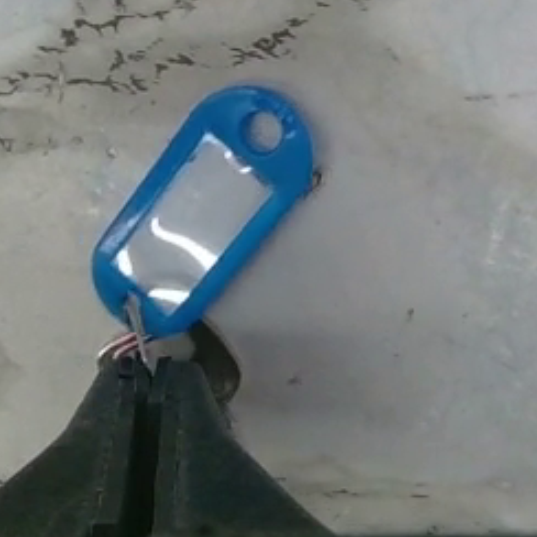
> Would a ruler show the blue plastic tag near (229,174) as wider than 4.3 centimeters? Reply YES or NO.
NO
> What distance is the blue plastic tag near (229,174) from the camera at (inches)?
Roughly 5.5 inches
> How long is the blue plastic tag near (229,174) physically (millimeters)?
Roughly 48 millimeters
